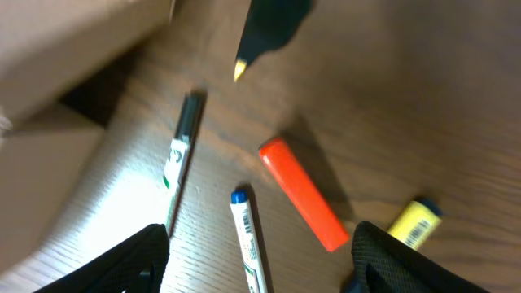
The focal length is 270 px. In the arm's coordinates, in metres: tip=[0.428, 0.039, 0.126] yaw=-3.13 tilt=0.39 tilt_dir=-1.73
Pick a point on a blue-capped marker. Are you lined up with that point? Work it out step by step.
Blue-capped marker: pixel (241, 210)
Going straight down, the gripper lands at: (248, 179)
Offset right in the picture ≈ -0.005 m
Offset up in the picture ≈ -0.023 m
Picture right, in the arm's axes = (cos(yaw), sin(yaw)) = (cos(-3.13), sin(-3.13)) = (-1.000, -0.012)
Picture up, in the arm's axes = (-sin(yaw), cos(yaw)) = (0.012, -1.000)
Move = offset right × picture right + offset up × picture up = -0.005 × (-1.000, -0.012) + (-0.023) × (0.012, -1.000) = (0.005, 0.023) m
Goal = tip + move = (0.428, 0.039) + (0.005, 0.023) = (0.433, 0.062) m
Distance to move = √(0.005² + 0.023²) = 0.024 m
Lined up (within 0.02 m)? 0.024 ≥ 0.02, so no
